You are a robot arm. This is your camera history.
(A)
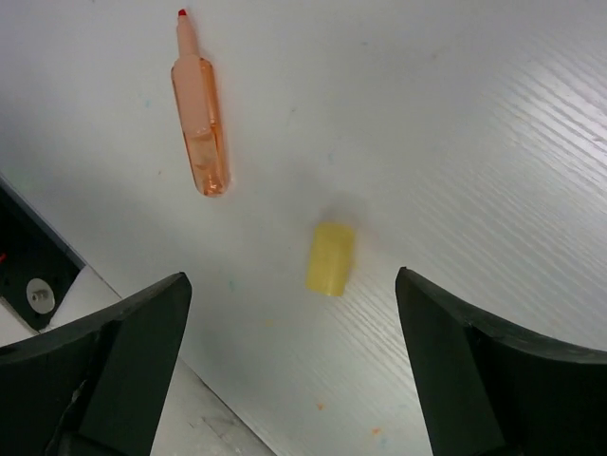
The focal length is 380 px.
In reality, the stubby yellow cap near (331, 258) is one inch wide.
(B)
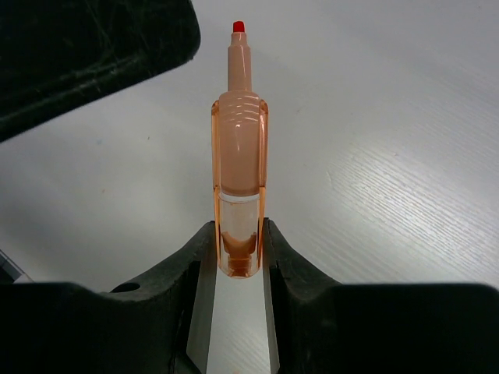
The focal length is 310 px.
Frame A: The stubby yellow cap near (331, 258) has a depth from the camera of eight inches.
